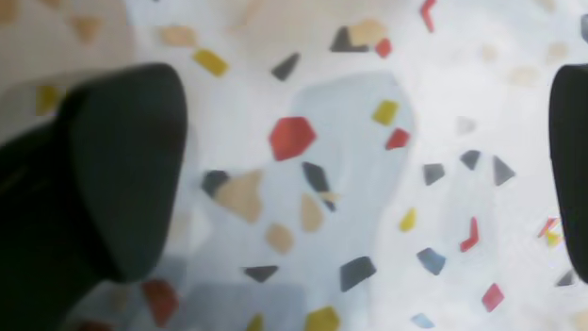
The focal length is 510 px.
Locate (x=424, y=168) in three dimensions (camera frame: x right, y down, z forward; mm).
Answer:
(42, 1, 161)

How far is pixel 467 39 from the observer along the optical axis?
0.157 meters

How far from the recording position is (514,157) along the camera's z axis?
164 millimetres

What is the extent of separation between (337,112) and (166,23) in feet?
0.179

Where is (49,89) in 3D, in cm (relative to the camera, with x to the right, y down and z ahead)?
(-6.3, -2.1, 14.5)

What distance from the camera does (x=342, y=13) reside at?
0.501ft

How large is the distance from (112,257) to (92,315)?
0.271 ft

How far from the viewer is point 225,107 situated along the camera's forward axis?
0.502 feet

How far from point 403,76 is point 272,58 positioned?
0.134ft

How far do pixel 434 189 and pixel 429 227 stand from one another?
0.042 ft

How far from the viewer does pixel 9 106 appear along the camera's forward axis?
145 mm

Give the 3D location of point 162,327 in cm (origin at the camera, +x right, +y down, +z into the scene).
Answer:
(-3.6, 4.6, 15.8)

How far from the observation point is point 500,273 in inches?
6.63

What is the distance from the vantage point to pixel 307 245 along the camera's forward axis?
0.526 ft

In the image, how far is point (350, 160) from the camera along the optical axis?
15.9 cm

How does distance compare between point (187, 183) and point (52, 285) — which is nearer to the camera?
point (52, 285)

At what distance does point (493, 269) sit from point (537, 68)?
0.229 ft

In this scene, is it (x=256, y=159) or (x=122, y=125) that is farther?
(x=256, y=159)

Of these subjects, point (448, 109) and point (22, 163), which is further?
point (448, 109)

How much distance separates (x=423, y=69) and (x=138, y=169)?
0.100 m

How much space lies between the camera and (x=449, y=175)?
16.2cm
